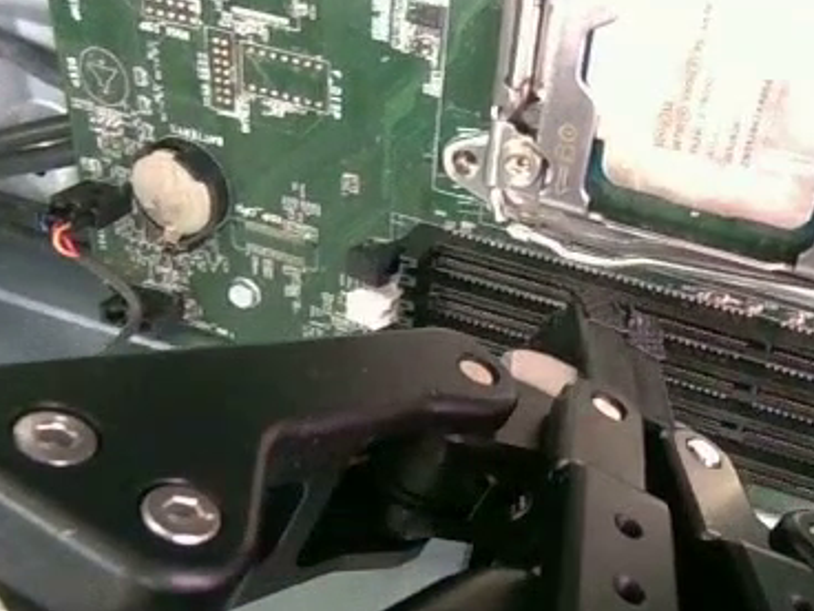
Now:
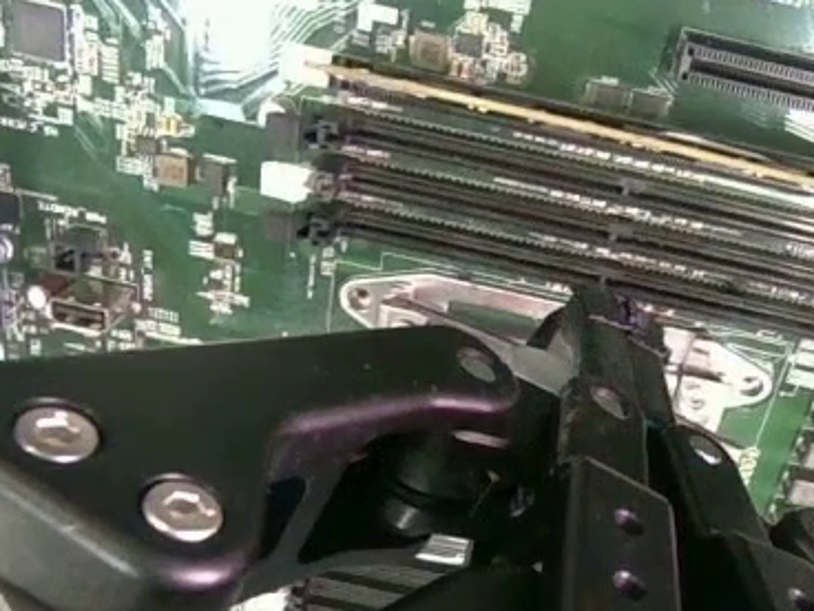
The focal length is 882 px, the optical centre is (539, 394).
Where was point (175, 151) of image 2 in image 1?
out of view
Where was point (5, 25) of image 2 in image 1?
out of view
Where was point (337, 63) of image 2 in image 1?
out of view
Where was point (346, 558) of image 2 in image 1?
on the gripper
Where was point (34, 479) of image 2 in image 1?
on the gripper
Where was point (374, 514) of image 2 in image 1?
on the gripper
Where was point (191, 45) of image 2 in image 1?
out of view
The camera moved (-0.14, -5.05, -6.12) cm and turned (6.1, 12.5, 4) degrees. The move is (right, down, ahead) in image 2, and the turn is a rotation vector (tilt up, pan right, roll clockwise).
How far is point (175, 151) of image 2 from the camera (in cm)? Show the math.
In image 1: out of view, so can't triangulate
Estimated depth: about 19.2 cm
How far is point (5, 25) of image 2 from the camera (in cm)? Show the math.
In image 1: out of view, so can't triangulate
Estimated depth: about 18.2 cm
